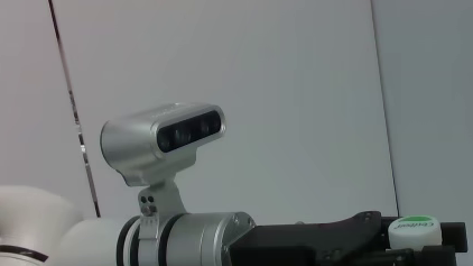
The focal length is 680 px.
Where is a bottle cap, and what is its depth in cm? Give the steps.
Pixel: (415, 230)
Opposite edges: (388, 232), (441, 232)
Size in the image = 441 - 388 = 53 px
Real size: about 3.3 cm
Distance = focal length * real size / size in the image = 680 * 3.3 / 53 = 42.3 cm
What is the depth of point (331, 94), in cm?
93.3
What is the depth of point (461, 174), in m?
0.83
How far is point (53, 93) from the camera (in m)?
0.78
